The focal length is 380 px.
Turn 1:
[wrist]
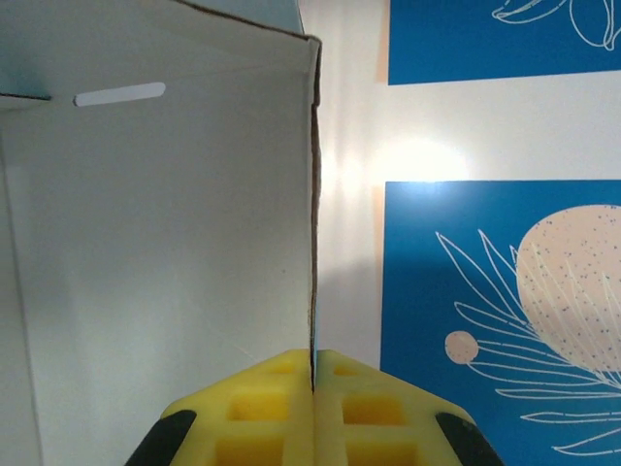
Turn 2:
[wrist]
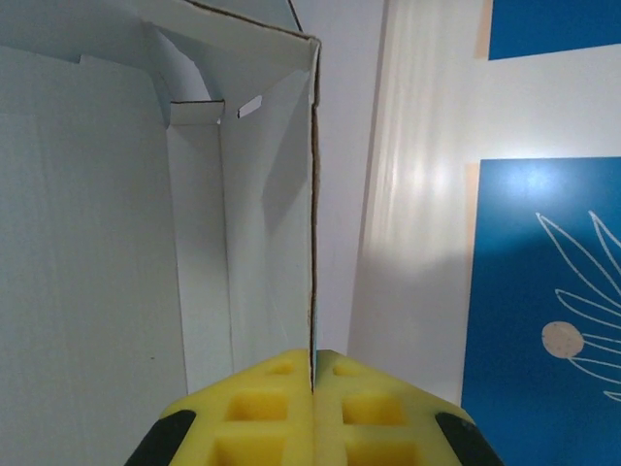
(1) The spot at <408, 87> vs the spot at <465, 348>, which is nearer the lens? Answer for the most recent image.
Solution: The spot at <465, 348>.
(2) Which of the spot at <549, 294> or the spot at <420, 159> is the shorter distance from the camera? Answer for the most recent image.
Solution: The spot at <549, 294>.
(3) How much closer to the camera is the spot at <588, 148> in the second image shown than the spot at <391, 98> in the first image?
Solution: 8.1 cm.
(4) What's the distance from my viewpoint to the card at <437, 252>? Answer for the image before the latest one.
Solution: ~44.0 cm.
